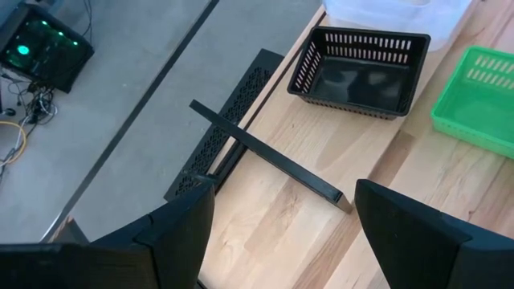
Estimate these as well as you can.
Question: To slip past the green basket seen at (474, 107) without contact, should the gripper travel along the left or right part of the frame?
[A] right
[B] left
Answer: B

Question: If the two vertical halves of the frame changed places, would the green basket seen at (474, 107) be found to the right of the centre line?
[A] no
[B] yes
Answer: A

